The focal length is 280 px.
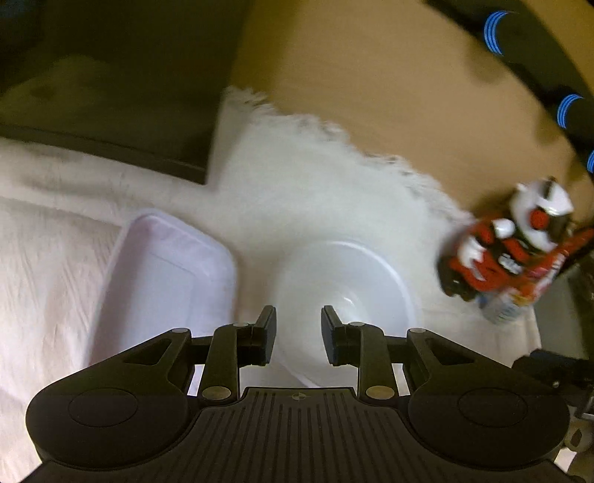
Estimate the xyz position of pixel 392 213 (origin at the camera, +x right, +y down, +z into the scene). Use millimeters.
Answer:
(124, -44, 351)

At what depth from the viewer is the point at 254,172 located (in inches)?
11.34

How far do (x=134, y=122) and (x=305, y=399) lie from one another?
0.777ft

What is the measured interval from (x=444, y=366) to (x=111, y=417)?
0.284 feet

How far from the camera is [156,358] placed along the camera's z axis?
0.08 m

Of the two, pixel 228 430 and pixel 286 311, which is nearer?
pixel 228 430

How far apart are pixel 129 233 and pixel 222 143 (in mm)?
134

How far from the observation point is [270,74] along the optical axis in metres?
0.27

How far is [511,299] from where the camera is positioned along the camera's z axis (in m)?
0.33

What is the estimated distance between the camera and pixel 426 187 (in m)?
0.36

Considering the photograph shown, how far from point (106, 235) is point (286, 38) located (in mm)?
269

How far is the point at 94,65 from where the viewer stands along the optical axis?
0.467 feet

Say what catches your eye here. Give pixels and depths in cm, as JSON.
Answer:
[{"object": "lilac tray", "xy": [163, 278], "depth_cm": 23.9}, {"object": "cloth-covered bench", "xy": [297, 178], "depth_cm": 30.4}, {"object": "white bowl", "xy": [345, 297], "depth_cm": 30.8}]

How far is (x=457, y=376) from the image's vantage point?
0.06 meters

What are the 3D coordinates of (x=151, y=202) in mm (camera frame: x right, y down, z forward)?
(-147, -45, 254)

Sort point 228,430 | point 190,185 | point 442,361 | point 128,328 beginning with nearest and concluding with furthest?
point 228,430 < point 442,361 < point 128,328 < point 190,185

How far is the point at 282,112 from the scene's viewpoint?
30.7 cm

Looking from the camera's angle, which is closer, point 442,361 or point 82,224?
point 442,361
